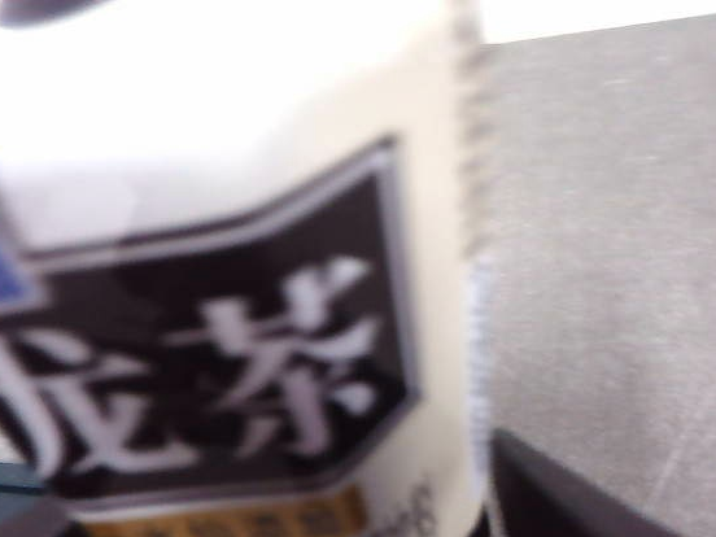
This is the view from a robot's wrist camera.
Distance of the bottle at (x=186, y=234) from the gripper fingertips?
8.5 cm
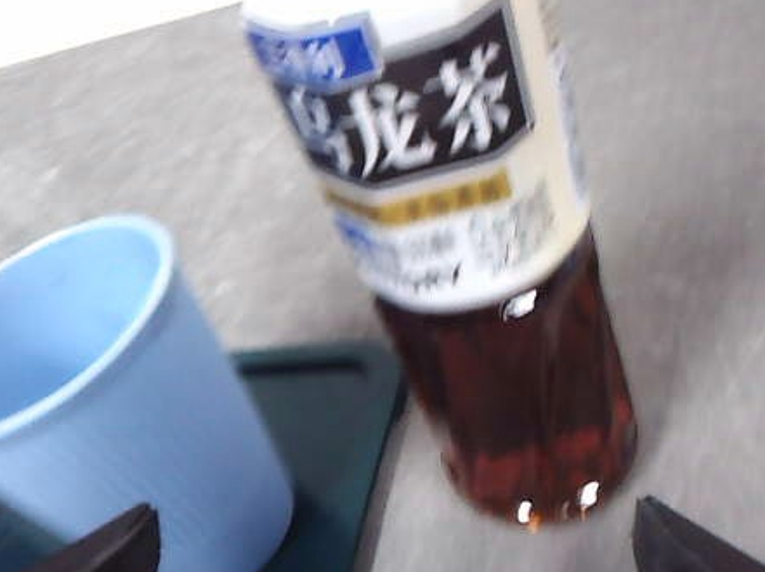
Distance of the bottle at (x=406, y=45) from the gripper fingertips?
8.9 cm
